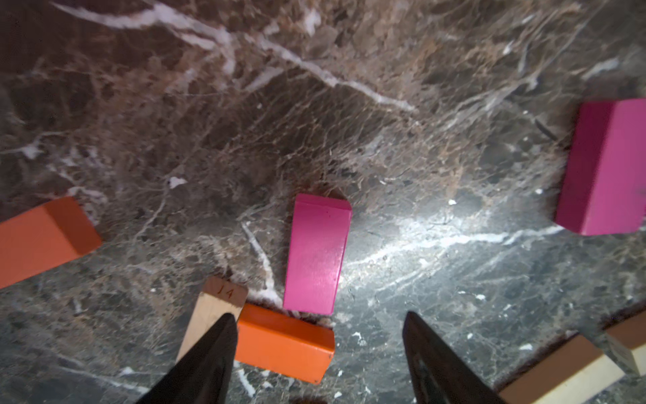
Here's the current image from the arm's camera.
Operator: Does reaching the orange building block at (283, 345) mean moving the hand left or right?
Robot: left
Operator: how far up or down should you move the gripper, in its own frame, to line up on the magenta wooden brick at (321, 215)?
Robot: 0.030 metres up
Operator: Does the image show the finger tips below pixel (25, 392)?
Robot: no
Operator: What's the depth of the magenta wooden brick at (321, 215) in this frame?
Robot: 0.112 metres
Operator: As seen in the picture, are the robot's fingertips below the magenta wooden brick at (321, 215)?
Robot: yes
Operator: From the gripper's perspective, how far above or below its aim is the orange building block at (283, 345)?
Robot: 0.048 metres down
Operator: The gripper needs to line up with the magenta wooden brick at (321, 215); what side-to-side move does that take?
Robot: 0.002 metres to the right
